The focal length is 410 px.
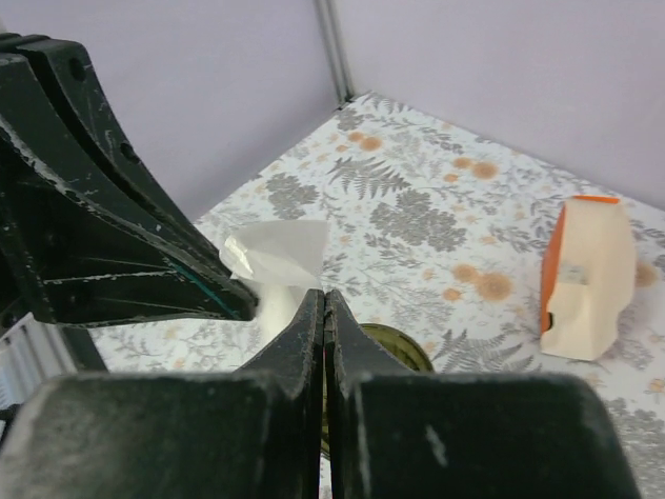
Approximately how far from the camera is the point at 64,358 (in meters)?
0.638

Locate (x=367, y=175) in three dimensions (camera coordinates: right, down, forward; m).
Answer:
(0.062, -0.130, 0.727)

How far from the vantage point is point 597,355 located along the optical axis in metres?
0.458

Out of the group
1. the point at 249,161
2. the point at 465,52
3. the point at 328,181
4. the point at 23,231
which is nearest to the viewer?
the point at 23,231

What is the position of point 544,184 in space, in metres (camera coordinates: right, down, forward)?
(0.324, -0.099, 0.629)

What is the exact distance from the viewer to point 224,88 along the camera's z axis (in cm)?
73.5

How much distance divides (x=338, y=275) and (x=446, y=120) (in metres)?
0.374

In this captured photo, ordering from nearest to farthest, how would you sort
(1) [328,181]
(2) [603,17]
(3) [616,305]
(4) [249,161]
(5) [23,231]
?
1. (5) [23,231]
2. (3) [616,305]
3. (2) [603,17]
4. (1) [328,181]
5. (4) [249,161]

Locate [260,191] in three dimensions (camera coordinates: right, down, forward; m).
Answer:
(-0.134, -0.109, 0.768)

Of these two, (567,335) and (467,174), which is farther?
(467,174)

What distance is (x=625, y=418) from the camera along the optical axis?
1.401ft

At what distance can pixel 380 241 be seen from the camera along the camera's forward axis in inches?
25.01

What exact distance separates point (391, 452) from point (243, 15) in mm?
791

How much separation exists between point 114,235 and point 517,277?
51.4 cm

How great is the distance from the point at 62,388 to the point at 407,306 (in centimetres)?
54.5

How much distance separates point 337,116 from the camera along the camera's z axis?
2.794 feet

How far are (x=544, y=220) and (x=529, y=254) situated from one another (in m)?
0.065

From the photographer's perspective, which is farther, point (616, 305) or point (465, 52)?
point (465, 52)

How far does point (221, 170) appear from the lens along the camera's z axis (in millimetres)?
817

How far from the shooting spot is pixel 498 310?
0.528 meters

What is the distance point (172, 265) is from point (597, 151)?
24.60 inches

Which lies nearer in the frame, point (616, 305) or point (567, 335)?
point (616, 305)

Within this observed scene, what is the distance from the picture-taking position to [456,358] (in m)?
0.504
